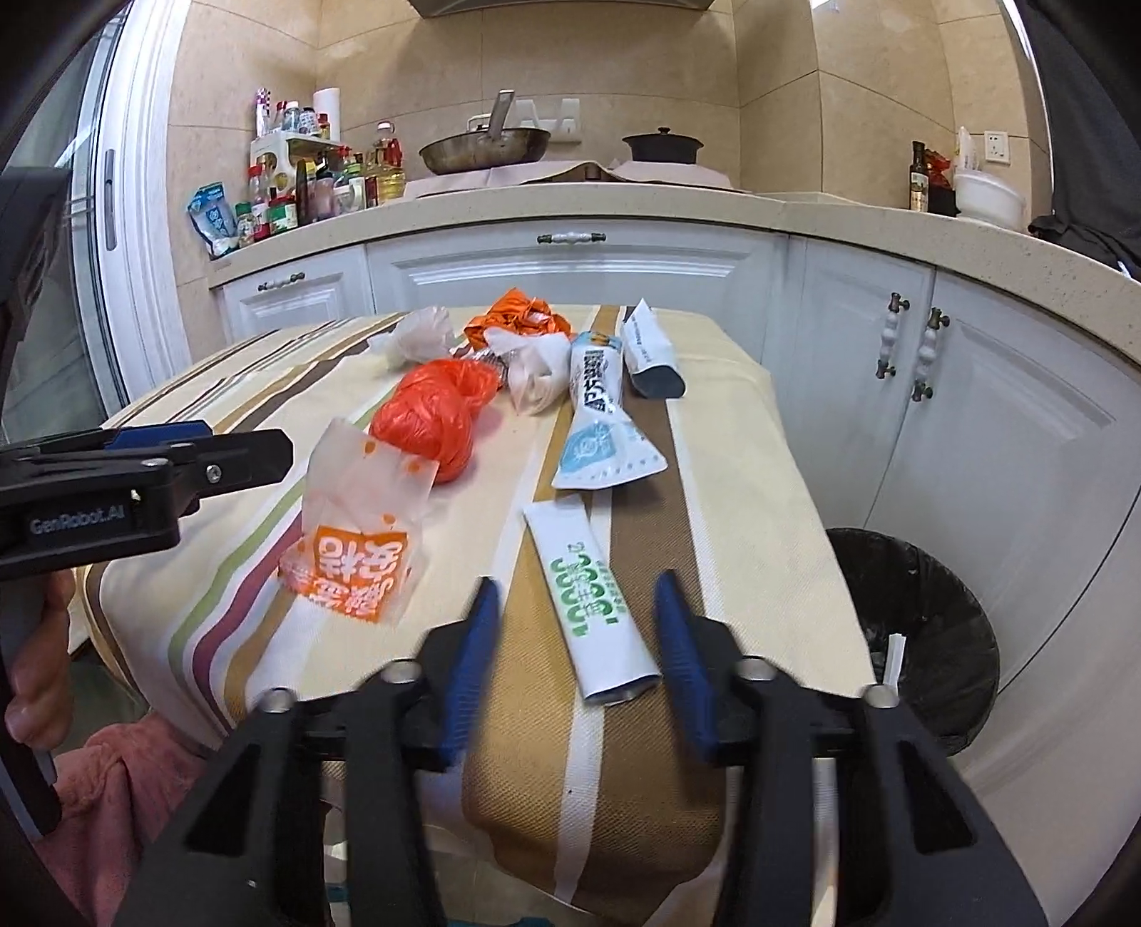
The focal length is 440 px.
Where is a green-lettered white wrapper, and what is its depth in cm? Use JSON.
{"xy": [615, 667], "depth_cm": 10.1}
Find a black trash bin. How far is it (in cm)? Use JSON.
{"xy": [901, 590], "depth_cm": 37.7}
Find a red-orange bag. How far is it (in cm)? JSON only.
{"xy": [433, 407], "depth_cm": 16.8}
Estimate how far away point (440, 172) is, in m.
0.77
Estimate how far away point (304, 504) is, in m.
0.13
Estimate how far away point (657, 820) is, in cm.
7.3
